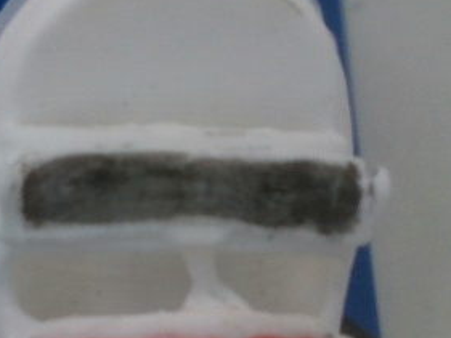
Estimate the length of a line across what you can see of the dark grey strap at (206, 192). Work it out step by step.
Physical size ~ 4.6 cm
Opposite edges: (20, 188), (363, 196)
Apparent size = sqrt((363 - 20)**2 + (196 - 188)**2) = 343 px
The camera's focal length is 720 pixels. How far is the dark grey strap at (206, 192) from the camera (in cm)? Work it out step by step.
Depth = focal length * physical size / apparent size = 720 * 4.6 / 343 = 9.7 cm
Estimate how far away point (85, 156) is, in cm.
8.8
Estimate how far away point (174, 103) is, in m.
0.096
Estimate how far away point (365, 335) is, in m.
0.109
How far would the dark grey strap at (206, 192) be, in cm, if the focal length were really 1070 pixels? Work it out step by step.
Depth = focal length * physical size / apparent size = 1070 * 4.6 / 343 = 14.3 cm
